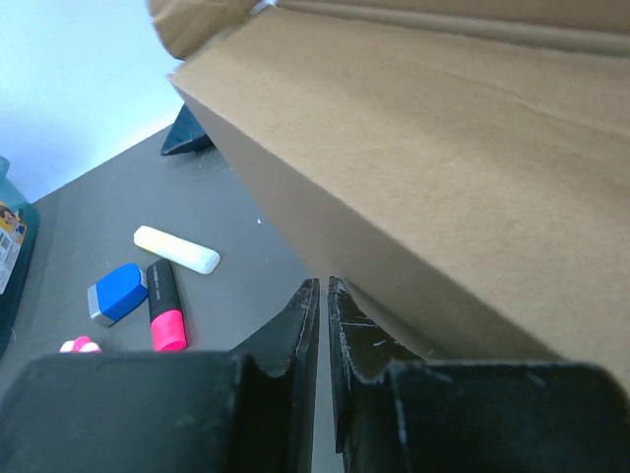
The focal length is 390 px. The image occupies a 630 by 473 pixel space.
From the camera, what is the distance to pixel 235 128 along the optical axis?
0.129 meters

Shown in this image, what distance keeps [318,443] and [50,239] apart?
0.452 metres

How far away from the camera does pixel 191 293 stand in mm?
340

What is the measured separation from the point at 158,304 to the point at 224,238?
84mm

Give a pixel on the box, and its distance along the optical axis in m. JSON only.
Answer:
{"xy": [443, 168], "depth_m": 0.085}

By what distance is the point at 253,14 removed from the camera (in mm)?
177

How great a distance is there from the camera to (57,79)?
51.4 centimetres

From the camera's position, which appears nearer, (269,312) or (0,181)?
(269,312)

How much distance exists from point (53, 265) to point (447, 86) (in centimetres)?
50.1

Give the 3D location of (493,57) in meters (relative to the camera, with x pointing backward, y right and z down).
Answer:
(-0.100, 0.045, -0.047)

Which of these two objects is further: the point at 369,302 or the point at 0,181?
the point at 0,181

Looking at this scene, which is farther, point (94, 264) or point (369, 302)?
point (94, 264)

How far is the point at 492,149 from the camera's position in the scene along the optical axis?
8.2 centimetres

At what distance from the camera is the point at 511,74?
94mm

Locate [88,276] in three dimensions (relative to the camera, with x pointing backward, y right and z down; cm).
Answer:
(-41.1, -25.0, 4.2)

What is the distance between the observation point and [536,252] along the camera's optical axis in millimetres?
67

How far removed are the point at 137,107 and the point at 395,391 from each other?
640 mm

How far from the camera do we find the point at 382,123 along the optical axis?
0.102 m
